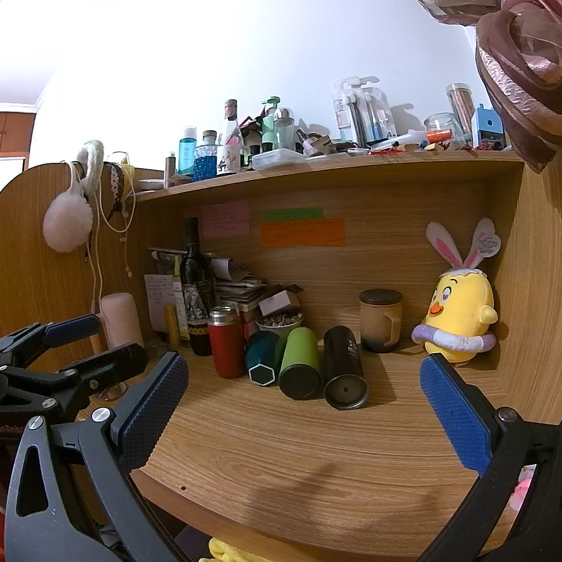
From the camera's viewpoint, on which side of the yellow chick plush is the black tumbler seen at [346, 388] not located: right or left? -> right
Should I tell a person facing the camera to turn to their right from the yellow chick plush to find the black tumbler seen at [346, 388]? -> yes
